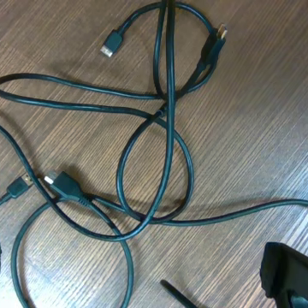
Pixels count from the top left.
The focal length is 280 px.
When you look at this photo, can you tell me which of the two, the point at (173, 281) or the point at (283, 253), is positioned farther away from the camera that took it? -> the point at (173, 281)
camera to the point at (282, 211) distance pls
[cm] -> around 28.6 cm
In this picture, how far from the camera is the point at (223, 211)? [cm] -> around 28.6 cm
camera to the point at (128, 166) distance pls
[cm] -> around 29.0 cm
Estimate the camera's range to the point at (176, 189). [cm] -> around 28.8 cm
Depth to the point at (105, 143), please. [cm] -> around 29.3 cm
